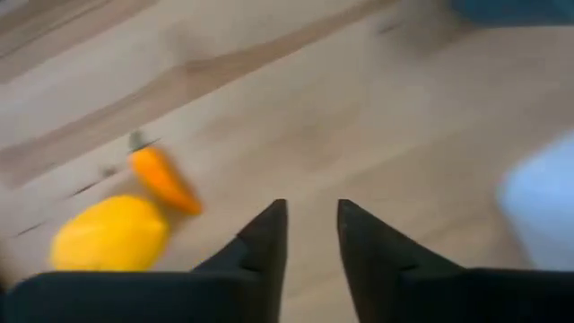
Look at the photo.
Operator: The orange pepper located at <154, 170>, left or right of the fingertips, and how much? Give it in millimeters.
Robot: Something like 95mm left.
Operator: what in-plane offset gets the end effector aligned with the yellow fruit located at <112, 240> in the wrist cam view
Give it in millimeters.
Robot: Adjust 110mm left and 41mm down.
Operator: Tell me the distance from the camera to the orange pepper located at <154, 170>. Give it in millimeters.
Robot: I'd estimate 183mm.
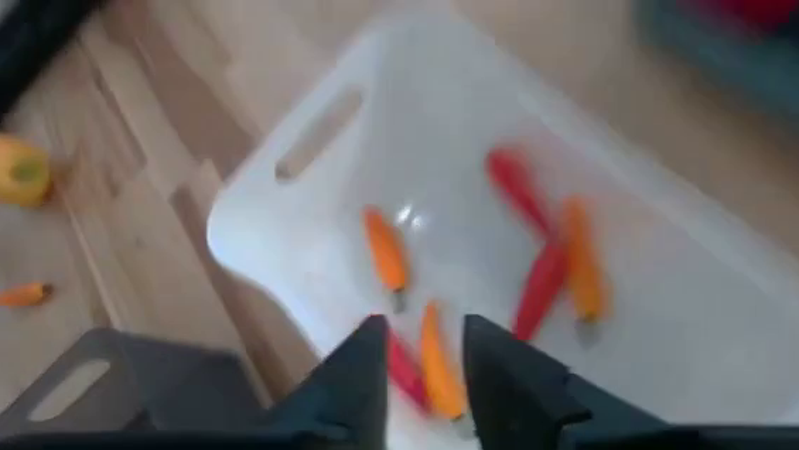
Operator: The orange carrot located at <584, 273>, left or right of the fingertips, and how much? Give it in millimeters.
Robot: Something like 77mm right.
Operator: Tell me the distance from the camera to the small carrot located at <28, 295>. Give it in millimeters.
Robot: I'd estimate 360mm.
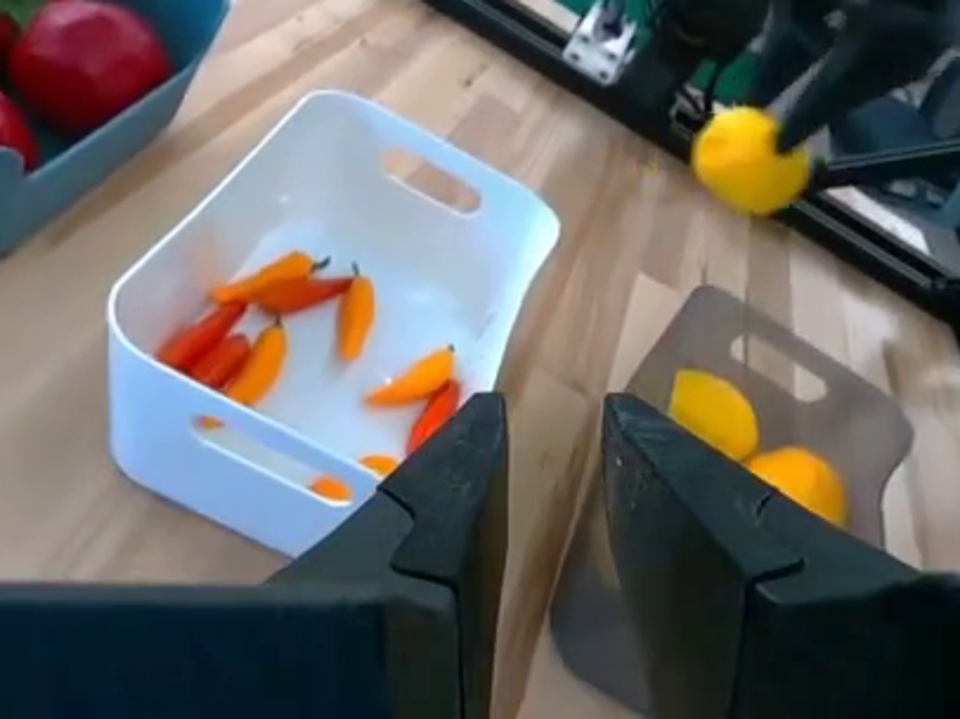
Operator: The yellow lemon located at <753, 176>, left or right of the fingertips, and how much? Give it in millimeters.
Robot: Something like 124mm right.
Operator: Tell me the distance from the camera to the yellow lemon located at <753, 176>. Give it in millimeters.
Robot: I'd estimate 397mm.
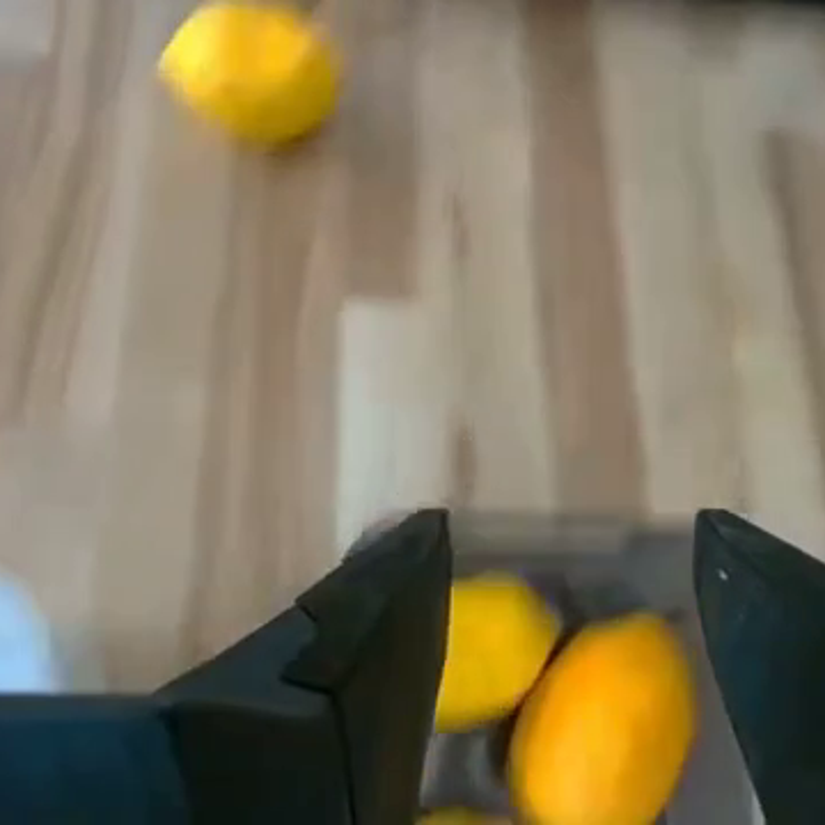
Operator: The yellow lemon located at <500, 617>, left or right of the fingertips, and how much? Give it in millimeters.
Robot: Something like 15mm left.
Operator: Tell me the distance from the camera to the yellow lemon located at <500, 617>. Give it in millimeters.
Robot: I'd estimate 251mm.
